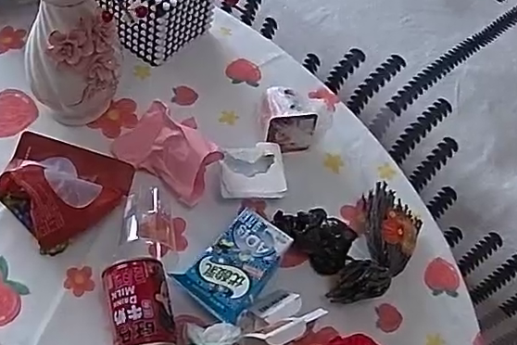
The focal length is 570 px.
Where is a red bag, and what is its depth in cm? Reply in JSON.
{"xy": [59, 186], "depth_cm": 58.7}
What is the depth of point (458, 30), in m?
0.824
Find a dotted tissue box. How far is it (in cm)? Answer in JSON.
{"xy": [163, 13], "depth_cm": 67.0}
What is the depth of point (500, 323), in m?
0.781
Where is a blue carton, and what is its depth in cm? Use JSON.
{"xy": [228, 263], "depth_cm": 58.9}
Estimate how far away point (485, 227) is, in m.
0.740
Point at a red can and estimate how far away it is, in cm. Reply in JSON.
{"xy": [136, 310], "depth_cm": 53.3}
